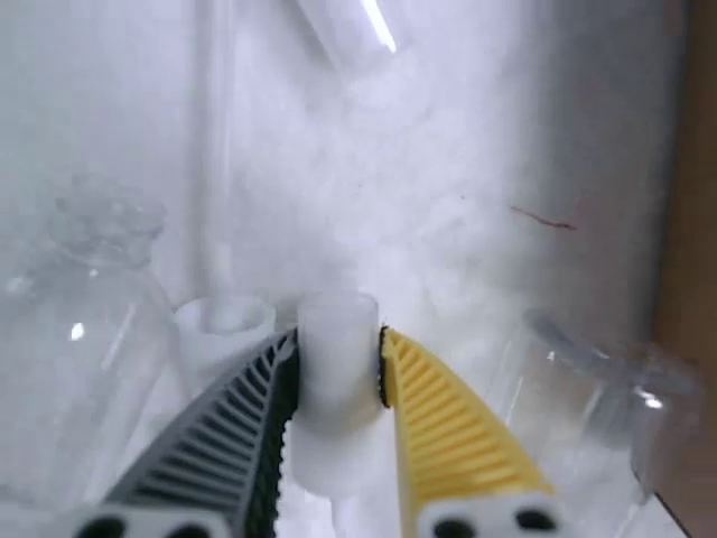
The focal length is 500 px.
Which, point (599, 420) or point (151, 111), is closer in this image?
point (151, 111)

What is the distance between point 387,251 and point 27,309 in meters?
0.100

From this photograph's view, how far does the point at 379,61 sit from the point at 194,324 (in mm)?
85

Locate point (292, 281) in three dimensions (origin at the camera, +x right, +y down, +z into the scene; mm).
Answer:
(-19, 3, 144)

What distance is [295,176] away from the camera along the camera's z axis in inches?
5.36

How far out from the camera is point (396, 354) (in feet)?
0.394

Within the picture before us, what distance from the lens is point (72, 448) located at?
14.9cm

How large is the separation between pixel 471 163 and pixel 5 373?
14.1 centimetres

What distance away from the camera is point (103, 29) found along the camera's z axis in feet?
0.394

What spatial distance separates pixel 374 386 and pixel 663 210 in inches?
3.72

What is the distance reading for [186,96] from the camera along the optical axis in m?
0.124

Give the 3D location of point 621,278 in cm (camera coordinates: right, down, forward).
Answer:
(7.5, 0.2, 14.7)

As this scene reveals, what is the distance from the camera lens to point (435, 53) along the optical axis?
0.425ft

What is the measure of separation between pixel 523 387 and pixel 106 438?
0.124 m

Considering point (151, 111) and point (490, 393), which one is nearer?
point (151, 111)

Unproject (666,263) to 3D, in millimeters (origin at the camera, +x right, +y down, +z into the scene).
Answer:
(87, -2, 144)

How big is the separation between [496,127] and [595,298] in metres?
0.058

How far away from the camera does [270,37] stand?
125 mm

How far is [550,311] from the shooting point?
0.148 m

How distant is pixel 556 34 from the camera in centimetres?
12.7
